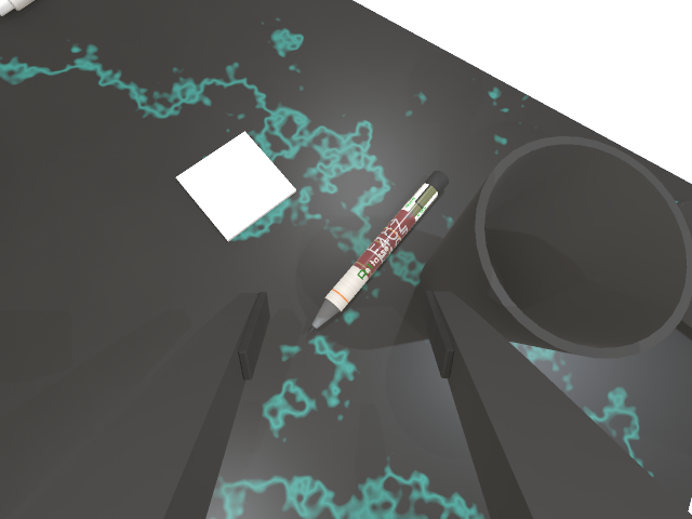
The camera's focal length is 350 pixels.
The lateral shift required before the jaws line up with the tile is 6.3 cm to the left.
For the arm to point straight at the tile, its up/down shift in the gripper's own frame is 0.7 cm up.
The marker lies roughly 8.3 cm from the fingertips.
